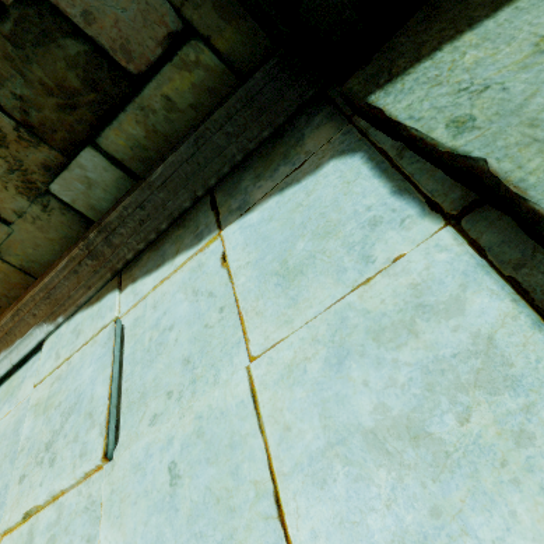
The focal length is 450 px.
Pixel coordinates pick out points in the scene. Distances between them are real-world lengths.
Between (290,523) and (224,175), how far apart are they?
5.49 ft

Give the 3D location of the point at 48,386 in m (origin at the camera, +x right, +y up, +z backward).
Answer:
(-1.30, -0.65, -2.52)

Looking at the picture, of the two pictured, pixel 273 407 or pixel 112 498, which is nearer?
pixel 273 407

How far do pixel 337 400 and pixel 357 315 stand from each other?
0.85 feet

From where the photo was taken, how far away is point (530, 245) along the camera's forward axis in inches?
48.5

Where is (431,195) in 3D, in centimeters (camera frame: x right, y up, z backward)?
(50, 25, -148)

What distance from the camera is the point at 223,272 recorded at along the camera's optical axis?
81.0 inches

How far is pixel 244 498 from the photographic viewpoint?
136 cm

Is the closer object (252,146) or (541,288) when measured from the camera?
(541,288)

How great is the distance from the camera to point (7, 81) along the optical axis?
2.08m

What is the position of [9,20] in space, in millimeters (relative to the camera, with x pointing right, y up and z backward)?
(-1272, 1219, -1903)

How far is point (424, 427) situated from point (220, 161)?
5.61 ft

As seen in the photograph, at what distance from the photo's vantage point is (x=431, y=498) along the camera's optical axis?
1079mm

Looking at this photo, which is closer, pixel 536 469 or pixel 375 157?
pixel 536 469

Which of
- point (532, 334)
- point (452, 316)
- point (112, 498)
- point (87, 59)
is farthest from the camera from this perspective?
point (87, 59)

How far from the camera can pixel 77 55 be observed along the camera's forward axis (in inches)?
82.0

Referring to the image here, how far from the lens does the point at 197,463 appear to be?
1.54 metres

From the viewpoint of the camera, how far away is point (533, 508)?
969 mm

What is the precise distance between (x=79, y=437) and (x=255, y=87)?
6.37 feet

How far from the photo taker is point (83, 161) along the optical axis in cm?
246

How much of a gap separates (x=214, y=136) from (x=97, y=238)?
100 cm

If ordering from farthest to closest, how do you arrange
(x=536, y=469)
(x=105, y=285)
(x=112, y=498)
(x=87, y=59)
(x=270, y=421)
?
(x=105, y=285) > (x=87, y=59) > (x=112, y=498) > (x=270, y=421) > (x=536, y=469)

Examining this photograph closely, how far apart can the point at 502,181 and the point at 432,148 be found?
273 mm
